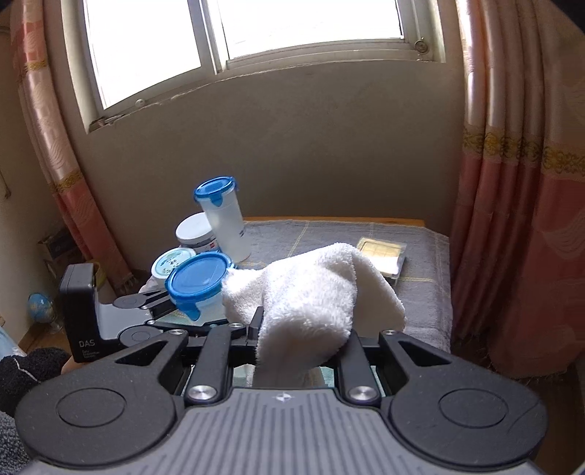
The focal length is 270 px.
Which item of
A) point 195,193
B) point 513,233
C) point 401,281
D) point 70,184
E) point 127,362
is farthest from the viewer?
point 70,184

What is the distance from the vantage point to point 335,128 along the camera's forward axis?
697 mm

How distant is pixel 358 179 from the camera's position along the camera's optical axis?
76.7 cm

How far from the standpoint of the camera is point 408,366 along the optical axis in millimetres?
65

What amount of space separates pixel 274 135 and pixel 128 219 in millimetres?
893

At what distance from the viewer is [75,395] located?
1.76 inches

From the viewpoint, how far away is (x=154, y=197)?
106.1 centimetres

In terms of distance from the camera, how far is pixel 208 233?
0.54 m

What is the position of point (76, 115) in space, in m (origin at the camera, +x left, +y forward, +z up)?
(0.987, 0.902, 0.652)

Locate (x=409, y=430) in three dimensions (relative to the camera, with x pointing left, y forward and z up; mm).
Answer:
(-25, 42, -36)

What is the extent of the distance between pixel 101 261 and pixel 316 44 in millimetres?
1461

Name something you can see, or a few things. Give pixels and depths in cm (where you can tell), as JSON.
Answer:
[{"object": "dark sleeve", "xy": [26, 369]}, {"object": "container", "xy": [197, 281], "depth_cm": 26.4}, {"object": "folded white towel", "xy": [311, 292], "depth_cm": 8.8}]

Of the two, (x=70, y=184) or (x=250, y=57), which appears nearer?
(x=250, y=57)

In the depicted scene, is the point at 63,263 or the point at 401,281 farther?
the point at 63,263

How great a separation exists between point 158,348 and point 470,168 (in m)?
0.71

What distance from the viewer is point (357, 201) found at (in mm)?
810

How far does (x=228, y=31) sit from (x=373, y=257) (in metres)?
0.92

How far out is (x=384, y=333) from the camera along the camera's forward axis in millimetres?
86
